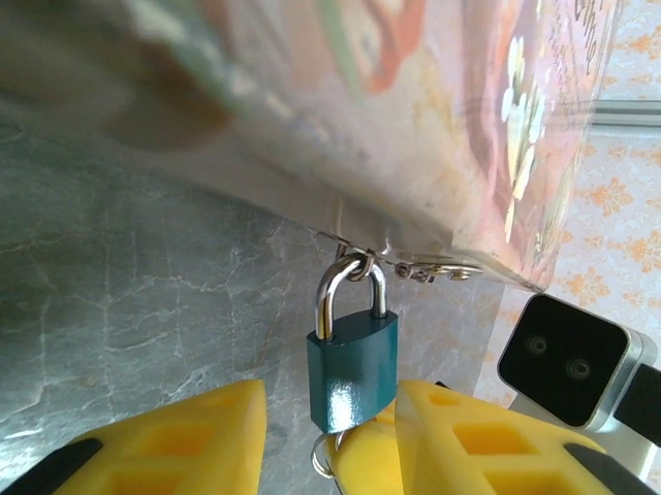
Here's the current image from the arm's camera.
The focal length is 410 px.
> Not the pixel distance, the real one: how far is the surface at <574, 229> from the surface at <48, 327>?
approximately 0.693 meters
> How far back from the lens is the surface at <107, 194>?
approximately 0.100 meters
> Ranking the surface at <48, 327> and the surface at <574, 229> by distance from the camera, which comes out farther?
the surface at <574, 229>
